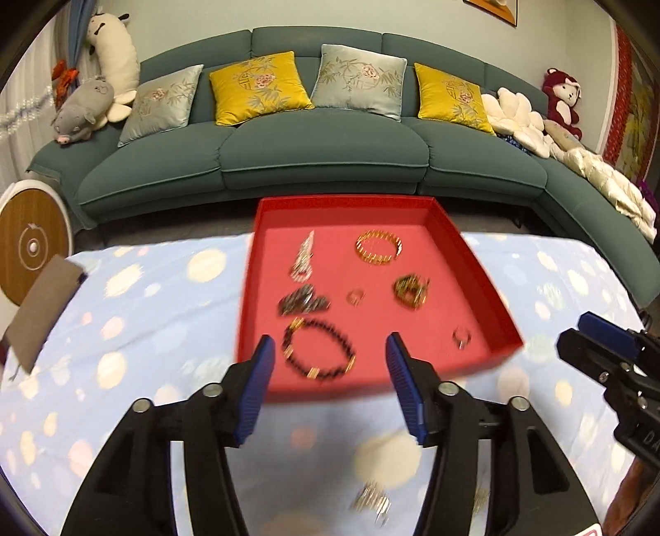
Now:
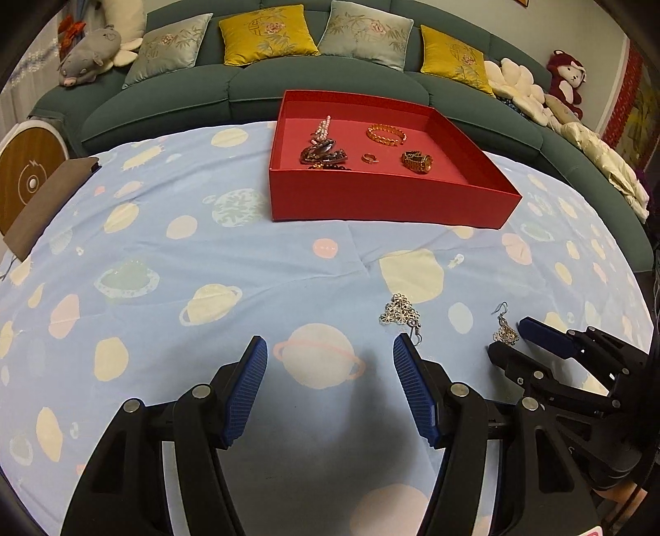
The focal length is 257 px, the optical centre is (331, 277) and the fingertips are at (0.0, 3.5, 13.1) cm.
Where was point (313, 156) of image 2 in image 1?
[291, 308]
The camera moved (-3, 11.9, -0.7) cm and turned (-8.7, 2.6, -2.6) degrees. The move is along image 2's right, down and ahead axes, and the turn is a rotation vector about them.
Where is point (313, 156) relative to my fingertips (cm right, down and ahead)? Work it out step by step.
Same point in image 1: (291, 308)
Lens distortion: too large to triangulate
Estimated depth ≈ 24.8 cm
Right of the camera ≈ -1.9 cm
Down from the camera ≈ -12.8 cm
Offset = (right, down, depth) - fingertips = (-1.9, -12.8, 24.8) - (0.0, 3.5, 13.1) = (-1.9, -16.3, 11.7) cm
Between the fingers? no
